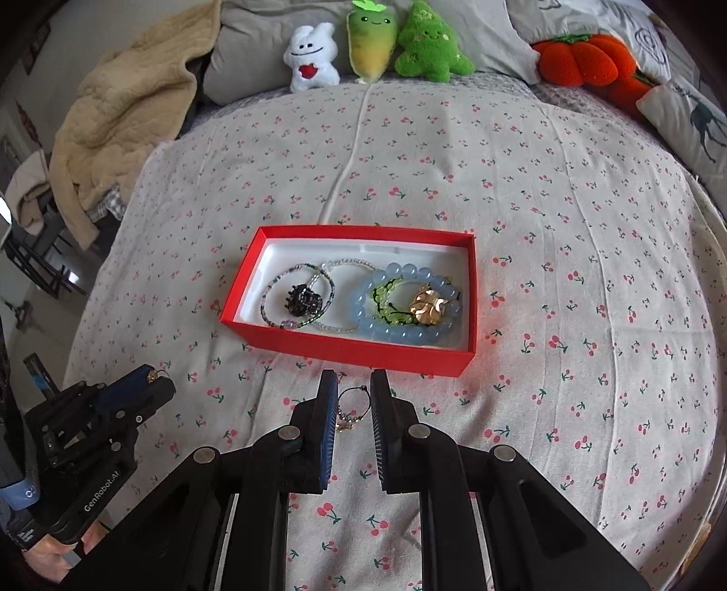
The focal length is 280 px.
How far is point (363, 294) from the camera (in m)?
0.198
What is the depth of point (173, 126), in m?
0.567
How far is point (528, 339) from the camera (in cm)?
19.4
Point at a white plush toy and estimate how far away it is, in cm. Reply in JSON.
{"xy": [319, 72], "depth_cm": 44.6}
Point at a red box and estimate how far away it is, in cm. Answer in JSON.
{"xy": [357, 352], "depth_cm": 18.4}
